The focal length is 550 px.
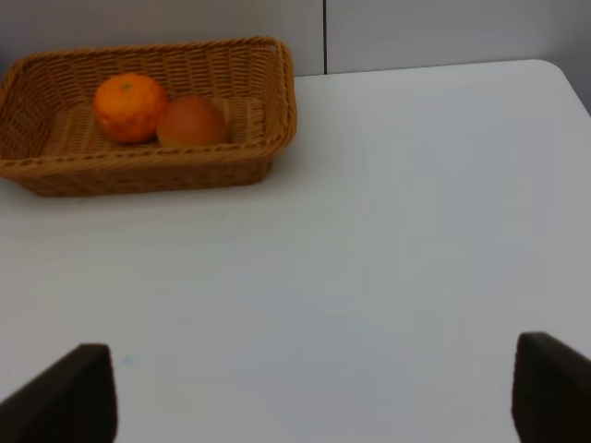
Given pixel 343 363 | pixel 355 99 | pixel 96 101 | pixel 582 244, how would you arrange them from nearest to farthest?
pixel 343 363, pixel 582 244, pixel 96 101, pixel 355 99

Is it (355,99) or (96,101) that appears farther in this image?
(355,99)

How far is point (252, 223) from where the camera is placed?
0.517 meters

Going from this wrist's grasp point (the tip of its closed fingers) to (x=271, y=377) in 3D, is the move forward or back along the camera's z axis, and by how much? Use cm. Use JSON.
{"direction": "forward", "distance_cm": 29.0}

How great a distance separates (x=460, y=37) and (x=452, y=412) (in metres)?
0.440

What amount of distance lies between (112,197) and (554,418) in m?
0.511

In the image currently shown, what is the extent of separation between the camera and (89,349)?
0.113 m

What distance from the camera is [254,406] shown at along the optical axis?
1.295 ft

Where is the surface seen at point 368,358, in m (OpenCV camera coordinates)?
(0.056, 0.099, 0.414)

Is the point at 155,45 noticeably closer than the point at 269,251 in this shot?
No

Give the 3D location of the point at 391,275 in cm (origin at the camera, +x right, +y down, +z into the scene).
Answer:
(8.1, 4.2, 46.5)

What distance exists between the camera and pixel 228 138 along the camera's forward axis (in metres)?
0.584

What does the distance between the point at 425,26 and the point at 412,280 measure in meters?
0.323

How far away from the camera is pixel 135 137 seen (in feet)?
1.853

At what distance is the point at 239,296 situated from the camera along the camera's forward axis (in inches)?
18.15

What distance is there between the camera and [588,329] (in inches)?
16.45

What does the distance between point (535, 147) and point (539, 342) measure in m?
0.503

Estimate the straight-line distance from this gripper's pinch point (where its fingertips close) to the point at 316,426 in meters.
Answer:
0.283

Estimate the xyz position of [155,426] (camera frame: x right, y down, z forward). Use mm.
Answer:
(-96, 140, 390)

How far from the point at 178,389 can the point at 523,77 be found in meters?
0.511

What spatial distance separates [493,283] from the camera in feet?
1.483

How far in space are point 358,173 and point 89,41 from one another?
34.0cm

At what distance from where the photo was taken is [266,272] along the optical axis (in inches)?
18.73

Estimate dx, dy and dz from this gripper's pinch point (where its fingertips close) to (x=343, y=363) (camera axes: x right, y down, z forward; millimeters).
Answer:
(32, 71, 293)

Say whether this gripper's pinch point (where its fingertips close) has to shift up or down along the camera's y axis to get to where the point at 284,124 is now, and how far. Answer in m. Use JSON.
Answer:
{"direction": "up", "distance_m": 0.123}

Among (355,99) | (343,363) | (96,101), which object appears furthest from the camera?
(355,99)
